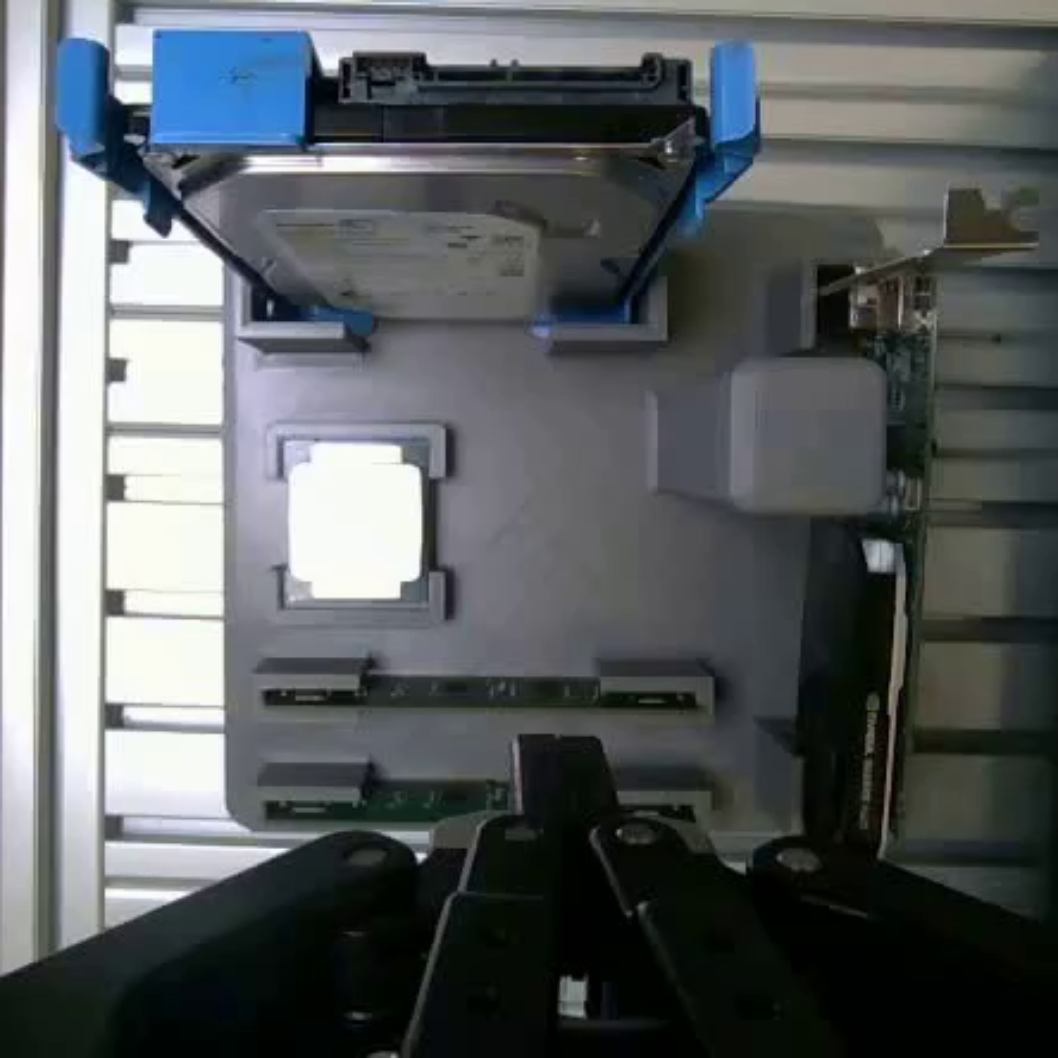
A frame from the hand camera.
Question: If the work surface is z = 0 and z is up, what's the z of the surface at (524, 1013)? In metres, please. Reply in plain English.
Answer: Its height is 0.248m.

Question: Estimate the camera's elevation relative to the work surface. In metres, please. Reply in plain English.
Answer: The camera is at 0.320m.

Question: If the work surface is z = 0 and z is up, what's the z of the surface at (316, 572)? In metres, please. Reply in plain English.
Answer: Its height is 0.023m.

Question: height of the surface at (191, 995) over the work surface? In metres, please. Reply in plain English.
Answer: Its height is 0.238m.

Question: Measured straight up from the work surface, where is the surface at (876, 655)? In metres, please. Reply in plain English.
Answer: Its height is 0.081m.

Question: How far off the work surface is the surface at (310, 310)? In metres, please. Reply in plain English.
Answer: It's 0.037m up.

